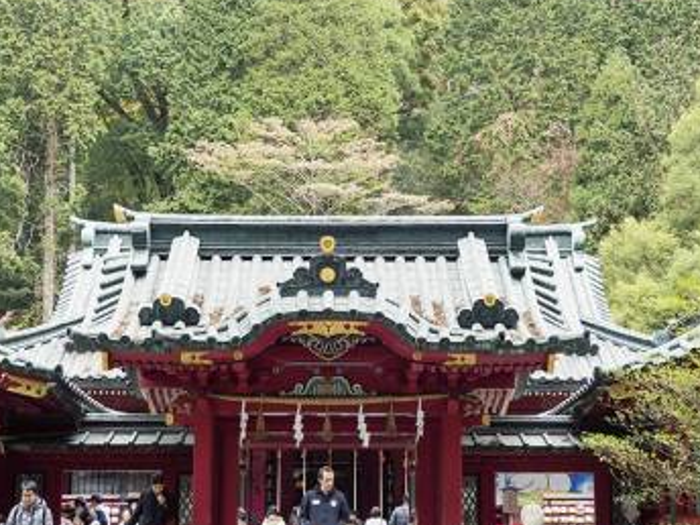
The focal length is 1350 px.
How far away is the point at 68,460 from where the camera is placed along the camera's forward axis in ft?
70.8

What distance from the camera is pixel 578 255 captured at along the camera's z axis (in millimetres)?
24600

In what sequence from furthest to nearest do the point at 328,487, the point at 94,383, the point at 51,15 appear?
1. the point at 51,15
2. the point at 94,383
3. the point at 328,487

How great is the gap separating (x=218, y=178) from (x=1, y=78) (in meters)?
7.54

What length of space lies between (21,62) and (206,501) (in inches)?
1102

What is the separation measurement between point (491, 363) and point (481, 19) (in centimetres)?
3191

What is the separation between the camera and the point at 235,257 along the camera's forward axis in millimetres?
22296

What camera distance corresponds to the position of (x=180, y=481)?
2143 cm

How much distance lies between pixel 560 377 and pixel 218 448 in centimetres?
524

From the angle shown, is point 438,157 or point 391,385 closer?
point 391,385

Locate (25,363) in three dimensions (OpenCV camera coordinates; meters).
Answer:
(-4.34, 1.35, 17.98)

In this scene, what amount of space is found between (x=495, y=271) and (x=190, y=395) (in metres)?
6.43

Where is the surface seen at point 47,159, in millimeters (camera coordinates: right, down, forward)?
(-9724, -3305, 43420)

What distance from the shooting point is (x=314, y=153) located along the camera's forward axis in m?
41.8

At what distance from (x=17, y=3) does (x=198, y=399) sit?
2870 cm

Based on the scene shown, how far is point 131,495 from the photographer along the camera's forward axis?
72.0 feet

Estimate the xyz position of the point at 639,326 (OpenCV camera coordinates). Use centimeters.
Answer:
(696, 154, 3239)

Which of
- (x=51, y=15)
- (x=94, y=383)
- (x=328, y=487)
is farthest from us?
(x=51, y=15)

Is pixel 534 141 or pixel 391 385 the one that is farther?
pixel 534 141

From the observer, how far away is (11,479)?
21228 millimetres

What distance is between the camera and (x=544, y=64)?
45.4m

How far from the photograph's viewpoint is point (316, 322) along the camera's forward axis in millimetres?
16656

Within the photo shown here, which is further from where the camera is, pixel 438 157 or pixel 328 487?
pixel 438 157
